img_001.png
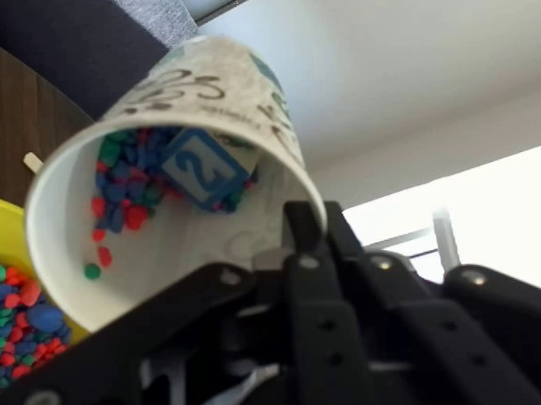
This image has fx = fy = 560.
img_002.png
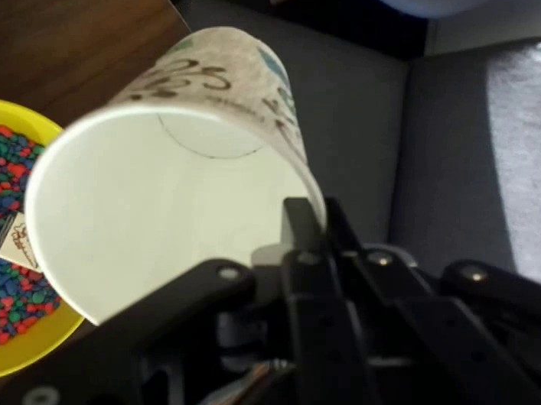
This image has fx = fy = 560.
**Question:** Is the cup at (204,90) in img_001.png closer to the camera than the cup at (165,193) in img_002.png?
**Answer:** Yes

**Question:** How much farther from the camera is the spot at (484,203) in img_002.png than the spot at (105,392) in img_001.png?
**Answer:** 123.6 centimetres

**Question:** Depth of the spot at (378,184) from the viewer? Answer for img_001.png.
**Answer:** 168.1 centimetres

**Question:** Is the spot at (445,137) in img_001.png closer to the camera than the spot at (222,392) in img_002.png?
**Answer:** No

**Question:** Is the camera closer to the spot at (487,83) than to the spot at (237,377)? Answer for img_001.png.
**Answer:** No

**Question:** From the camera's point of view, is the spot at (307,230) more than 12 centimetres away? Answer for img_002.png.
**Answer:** Yes

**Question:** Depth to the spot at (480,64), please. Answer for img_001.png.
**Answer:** 166.8 centimetres

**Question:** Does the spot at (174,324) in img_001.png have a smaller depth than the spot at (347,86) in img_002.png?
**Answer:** Yes

